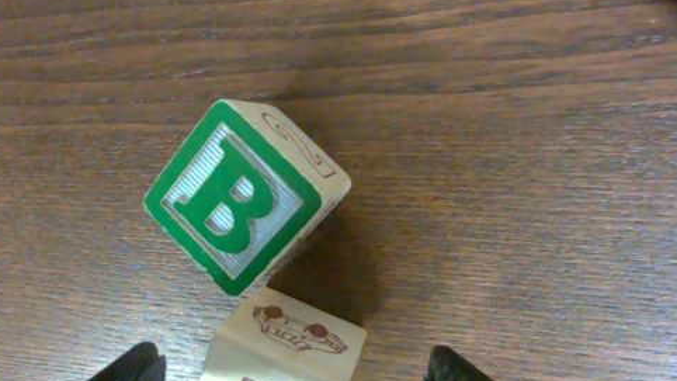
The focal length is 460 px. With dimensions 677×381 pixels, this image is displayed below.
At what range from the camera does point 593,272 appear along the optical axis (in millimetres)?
108

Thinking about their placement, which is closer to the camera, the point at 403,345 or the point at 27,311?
the point at 403,345

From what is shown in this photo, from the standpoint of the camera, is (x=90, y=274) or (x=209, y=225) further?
(x=90, y=274)

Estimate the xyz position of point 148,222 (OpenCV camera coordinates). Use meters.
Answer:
(-0.056, 0.010, 0.130)

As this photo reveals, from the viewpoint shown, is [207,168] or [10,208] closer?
[207,168]

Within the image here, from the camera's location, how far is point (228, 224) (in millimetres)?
91

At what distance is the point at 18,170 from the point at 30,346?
0.200ft

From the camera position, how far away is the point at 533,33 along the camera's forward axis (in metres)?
0.104

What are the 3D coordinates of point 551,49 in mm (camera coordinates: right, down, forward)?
(46, -30, 104)

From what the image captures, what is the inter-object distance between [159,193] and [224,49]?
0.151 feet

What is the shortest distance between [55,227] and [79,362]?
0.046 m

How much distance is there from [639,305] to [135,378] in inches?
4.21

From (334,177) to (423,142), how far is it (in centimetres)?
2.4

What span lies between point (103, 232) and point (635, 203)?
0.458 ft

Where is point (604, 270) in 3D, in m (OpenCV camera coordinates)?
(0.059, 0.018, 0.107)

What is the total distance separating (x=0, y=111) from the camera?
136mm

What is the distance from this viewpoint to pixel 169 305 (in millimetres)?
132

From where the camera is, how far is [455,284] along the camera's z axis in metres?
0.114

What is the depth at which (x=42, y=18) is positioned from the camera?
0.129 meters

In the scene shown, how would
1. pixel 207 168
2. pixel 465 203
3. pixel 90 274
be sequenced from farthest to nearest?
pixel 90 274, pixel 465 203, pixel 207 168

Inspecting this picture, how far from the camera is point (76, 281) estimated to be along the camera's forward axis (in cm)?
13.8

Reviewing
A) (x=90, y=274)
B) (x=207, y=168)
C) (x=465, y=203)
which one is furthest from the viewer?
(x=90, y=274)

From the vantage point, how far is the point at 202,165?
90 mm
